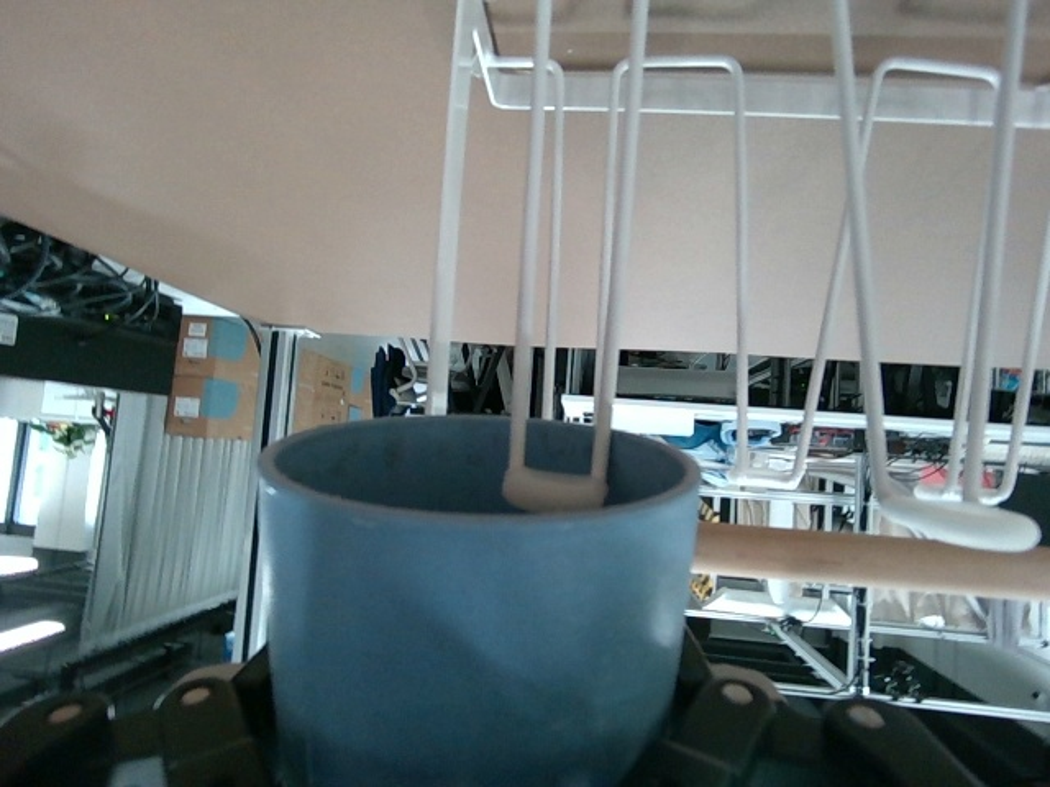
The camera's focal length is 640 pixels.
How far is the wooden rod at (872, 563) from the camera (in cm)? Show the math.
Physical size ≈ 1.3 cm
Edge pixels: (871, 586), (875, 537)
Size in pixels = √((875 − 871)² + (586 − 537)²) = 49 px
Depth = focal length × physical size / size in pixels = 640 × 1.3 / 49 = 17.0 cm
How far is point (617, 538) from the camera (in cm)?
8.0
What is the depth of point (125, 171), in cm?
38.0
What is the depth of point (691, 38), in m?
0.223
